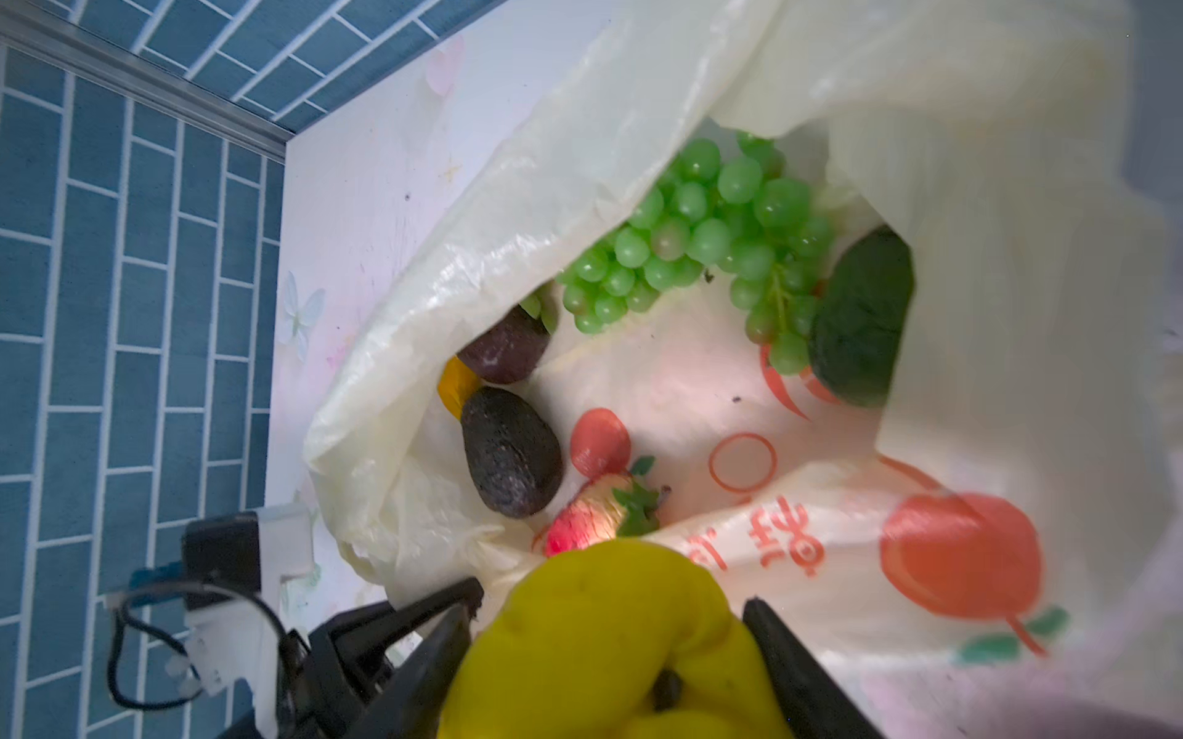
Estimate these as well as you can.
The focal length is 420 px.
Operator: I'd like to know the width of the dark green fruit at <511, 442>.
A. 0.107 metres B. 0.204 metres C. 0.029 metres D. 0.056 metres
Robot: D.
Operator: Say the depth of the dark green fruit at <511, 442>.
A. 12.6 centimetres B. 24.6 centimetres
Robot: B.
